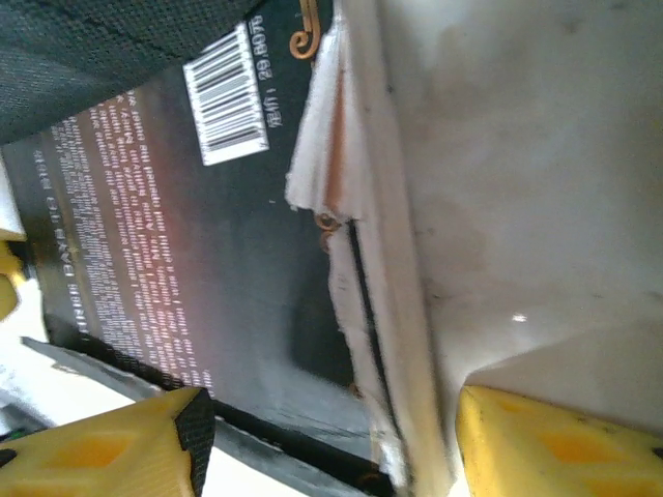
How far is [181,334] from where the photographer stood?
13.5cm

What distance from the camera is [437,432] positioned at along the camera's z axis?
0.09 meters

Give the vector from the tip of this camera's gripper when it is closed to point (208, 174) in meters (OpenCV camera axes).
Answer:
(-0.032, -0.055, 0.011)

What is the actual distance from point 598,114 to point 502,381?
0.05 m

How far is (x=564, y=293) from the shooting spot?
0.232ft

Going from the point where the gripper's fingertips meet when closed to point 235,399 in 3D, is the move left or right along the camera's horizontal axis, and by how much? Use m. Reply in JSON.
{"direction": "left", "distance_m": 0.030}

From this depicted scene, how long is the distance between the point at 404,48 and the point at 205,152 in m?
0.06

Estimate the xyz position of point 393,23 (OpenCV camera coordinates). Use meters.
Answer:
(0.011, -0.041, 0.073)

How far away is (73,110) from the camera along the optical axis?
0.14 metres

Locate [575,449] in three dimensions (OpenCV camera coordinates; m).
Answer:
(0.041, 0.033, 0.068)

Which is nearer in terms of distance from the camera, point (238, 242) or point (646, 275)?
point (646, 275)

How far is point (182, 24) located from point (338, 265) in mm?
60

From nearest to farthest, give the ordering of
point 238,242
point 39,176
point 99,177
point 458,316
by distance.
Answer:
point 458,316, point 238,242, point 99,177, point 39,176

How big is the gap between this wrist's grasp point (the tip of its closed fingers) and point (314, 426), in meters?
0.02

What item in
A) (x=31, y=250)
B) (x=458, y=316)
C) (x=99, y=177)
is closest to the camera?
(x=458, y=316)

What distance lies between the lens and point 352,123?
76mm

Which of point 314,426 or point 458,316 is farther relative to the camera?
point 314,426

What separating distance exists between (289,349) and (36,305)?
19.7 centimetres

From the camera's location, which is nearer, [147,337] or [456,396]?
[456,396]

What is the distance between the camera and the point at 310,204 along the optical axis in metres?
0.09

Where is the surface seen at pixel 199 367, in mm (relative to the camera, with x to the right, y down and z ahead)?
(-43, 37, 133)

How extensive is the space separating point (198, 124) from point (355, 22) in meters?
0.05

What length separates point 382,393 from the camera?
0.09 m

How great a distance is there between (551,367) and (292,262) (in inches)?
2.25

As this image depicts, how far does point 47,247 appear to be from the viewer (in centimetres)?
19.2

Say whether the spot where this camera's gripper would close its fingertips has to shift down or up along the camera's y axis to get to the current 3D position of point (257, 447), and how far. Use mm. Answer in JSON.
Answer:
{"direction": "down", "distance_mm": 21}

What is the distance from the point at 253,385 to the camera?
0.12 metres
